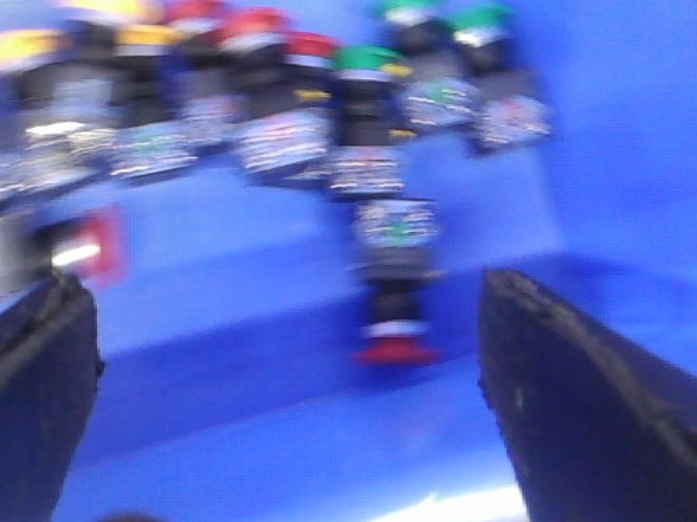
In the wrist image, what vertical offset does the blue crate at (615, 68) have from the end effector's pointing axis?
0.3cm up.
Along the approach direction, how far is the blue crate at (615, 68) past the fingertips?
20.7cm.
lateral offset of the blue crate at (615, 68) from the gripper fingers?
15.3cm to the right.
